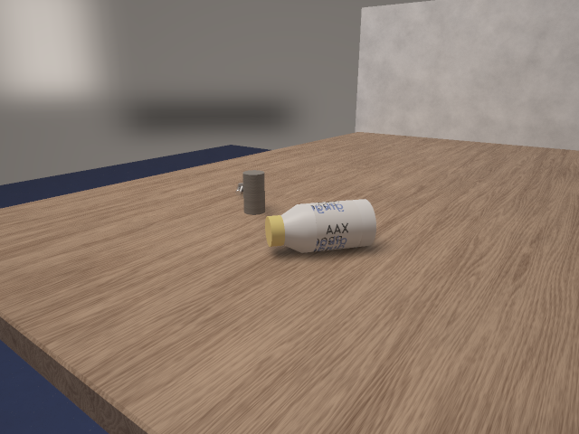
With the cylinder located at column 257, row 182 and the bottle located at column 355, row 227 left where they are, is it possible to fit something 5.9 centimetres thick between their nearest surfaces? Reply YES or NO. YES
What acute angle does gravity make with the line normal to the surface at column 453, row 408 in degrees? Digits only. 0
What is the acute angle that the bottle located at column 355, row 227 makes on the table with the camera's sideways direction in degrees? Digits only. 15
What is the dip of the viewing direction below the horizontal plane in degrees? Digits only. 19
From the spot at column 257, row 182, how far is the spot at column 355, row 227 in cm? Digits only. 16.5
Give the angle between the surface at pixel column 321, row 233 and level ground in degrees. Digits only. 85
